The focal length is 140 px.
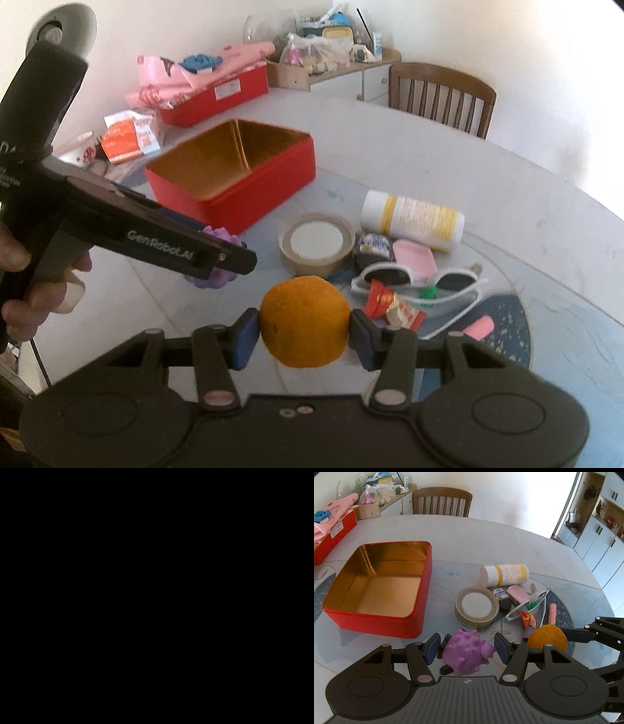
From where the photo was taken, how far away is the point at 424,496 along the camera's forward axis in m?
0.83

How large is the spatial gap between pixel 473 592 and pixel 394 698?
0.757ft

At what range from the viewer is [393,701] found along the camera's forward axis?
4.1 centimetres

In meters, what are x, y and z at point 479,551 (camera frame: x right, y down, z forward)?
(0.032, -0.135, 0.378)

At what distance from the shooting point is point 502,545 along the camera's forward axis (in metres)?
0.42

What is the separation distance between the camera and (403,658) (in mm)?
89

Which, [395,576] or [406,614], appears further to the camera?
[395,576]

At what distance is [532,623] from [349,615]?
0.30 meters

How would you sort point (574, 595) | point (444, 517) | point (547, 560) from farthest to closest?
point (444, 517) > point (547, 560) > point (574, 595)

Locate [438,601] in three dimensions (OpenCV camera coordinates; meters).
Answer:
(-0.054, 0.001, 0.264)

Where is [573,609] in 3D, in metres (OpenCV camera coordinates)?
(0.277, 0.022, 0.305)

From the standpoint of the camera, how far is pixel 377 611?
0.774 ft

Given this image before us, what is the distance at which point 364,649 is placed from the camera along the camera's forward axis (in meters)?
0.18

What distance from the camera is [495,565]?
0.28 meters

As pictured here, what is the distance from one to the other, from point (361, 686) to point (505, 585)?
0.29 meters

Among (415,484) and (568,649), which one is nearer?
(568,649)

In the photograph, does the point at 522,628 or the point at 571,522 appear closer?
the point at 522,628

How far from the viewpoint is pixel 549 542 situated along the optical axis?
52.0 centimetres

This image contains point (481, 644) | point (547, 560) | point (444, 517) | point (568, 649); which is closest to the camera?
point (481, 644)

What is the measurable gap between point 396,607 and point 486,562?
23.5 cm

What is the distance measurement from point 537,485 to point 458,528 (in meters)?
0.97

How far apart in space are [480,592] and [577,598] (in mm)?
307

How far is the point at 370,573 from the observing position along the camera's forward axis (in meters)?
0.29
